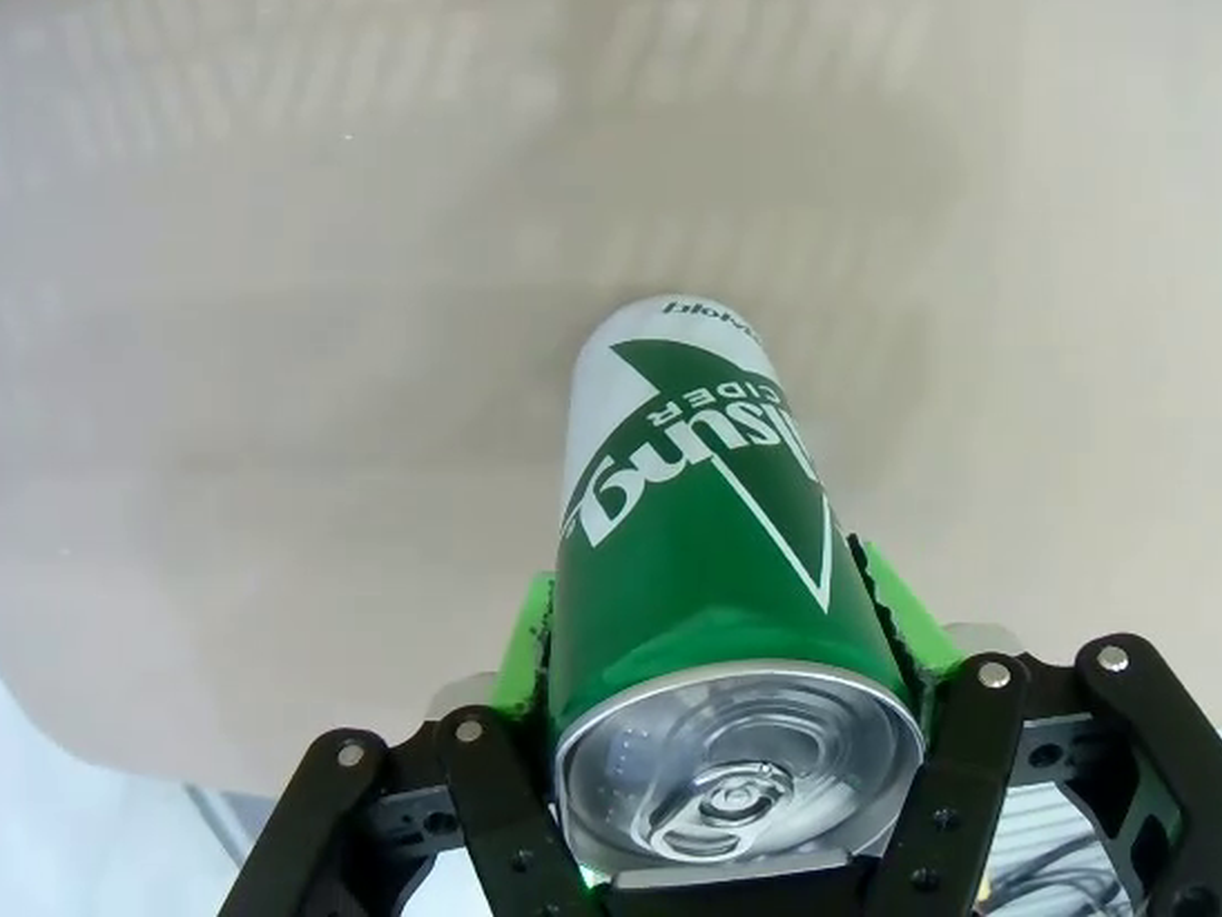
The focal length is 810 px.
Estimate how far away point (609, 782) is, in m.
0.100
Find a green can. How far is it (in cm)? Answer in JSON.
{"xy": [734, 726], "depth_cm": 9.8}
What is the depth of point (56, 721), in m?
0.283
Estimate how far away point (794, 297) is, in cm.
21.3
